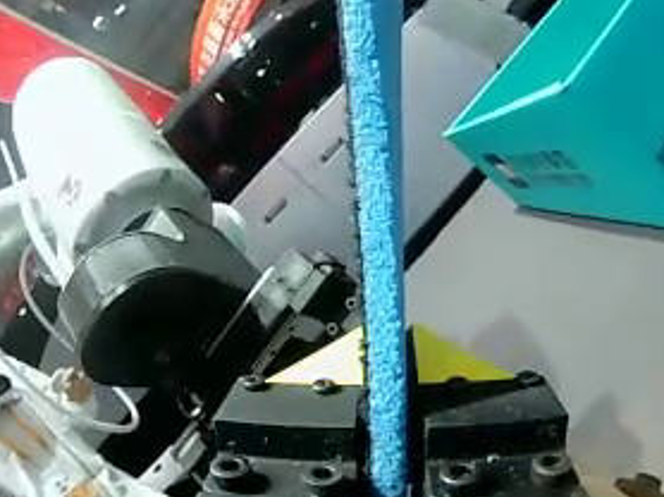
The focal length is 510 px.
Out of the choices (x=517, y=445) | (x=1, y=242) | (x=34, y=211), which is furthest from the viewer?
(x=1, y=242)

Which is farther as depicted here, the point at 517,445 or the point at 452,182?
the point at 452,182

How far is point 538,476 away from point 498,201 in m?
0.711

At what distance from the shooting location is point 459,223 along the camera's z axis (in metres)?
0.840

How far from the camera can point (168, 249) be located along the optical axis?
0.665ft

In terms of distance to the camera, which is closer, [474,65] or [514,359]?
[514,359]

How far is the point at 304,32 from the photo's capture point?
2.504m

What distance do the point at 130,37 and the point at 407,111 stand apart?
571.5cm

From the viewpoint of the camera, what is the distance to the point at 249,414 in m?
0.086

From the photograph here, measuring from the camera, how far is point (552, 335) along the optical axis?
0.368 meters

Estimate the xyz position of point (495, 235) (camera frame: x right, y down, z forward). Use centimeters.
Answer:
(21.5, -1.4, 64.7)

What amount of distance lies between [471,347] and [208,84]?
96.44 inches

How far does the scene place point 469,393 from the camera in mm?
89

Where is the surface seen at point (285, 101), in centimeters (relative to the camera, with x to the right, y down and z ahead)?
(-25.7, -77.6, 261.8)

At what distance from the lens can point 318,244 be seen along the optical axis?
258.2 centimetres

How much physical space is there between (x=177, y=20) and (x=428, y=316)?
7.204 m

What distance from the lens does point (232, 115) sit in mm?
2631
